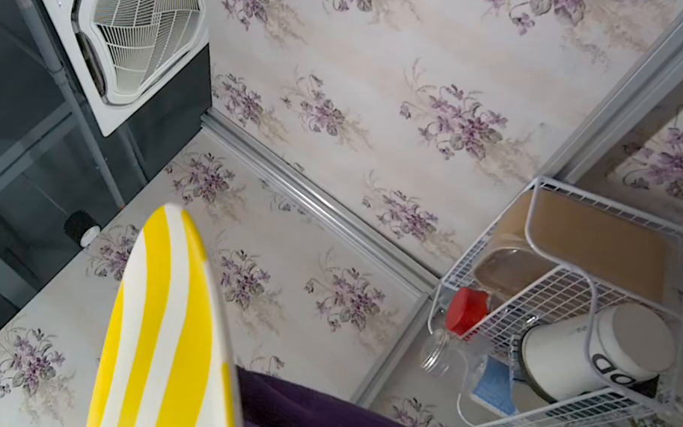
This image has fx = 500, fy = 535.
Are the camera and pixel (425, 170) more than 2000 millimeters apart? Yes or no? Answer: no
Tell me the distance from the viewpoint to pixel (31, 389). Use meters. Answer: Pixel (31, 389) sits about 0.750 meters away.
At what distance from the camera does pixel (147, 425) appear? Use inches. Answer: 5.8 inches from the camera.
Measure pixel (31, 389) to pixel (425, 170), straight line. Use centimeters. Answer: Close to 71.6 centimeters.
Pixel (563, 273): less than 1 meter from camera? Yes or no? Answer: yes
